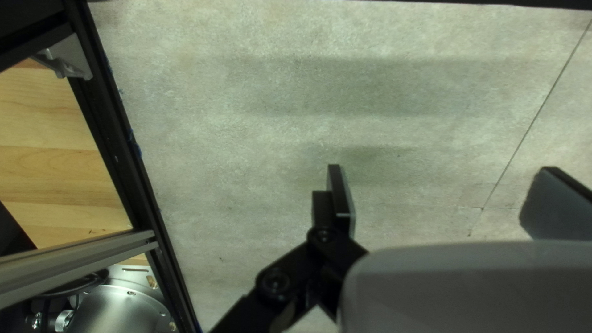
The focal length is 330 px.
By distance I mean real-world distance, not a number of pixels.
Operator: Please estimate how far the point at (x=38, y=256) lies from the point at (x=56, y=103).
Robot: About 12.2 cm, straight-line.
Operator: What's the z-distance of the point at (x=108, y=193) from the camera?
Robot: Somewhere near 31.9 cm.
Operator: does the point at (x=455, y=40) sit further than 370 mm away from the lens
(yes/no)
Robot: no
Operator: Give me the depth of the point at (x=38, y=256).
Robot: I'd say 19.4 cm.
